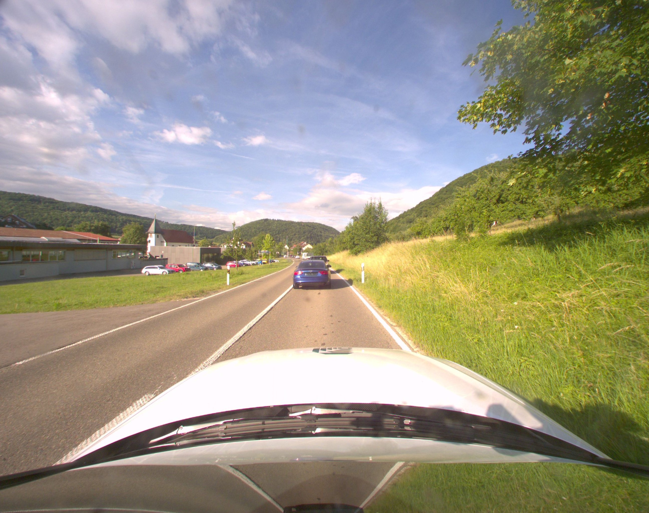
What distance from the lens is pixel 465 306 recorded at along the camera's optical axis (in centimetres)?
553

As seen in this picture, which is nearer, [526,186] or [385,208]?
[526,186]

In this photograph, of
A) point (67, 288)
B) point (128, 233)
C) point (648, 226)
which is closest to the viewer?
point (648, 226)

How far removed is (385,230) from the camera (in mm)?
34612

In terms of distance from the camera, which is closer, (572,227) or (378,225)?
(572,227)

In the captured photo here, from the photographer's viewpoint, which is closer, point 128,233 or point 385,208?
point 385,208

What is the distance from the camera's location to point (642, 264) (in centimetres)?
438

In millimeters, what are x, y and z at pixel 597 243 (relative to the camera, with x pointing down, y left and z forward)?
(-274, -6588, 5961)

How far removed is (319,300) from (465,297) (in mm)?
4502

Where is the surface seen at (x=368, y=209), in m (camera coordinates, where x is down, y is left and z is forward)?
(-6.21, -5.49, 33.74)

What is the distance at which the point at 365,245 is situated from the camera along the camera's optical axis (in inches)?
1405

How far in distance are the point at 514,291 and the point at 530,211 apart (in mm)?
27905

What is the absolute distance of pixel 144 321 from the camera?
19.5ft

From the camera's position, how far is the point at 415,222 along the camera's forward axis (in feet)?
187

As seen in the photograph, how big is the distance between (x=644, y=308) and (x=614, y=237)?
2.66 meters

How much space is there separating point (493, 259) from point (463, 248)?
4.42 meters

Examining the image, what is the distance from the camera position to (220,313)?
6607 millimetres

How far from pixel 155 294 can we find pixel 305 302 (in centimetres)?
909

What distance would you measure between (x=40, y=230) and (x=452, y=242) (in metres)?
82.7

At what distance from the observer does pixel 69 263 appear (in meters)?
37.8

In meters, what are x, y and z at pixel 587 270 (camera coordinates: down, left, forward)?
(0.33, -5.55, 5.21)

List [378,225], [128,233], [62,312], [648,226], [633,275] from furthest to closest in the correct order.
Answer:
[128,233] > [378,225] > [62,312] > [648,226] > [633,275]

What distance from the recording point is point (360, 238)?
116ft
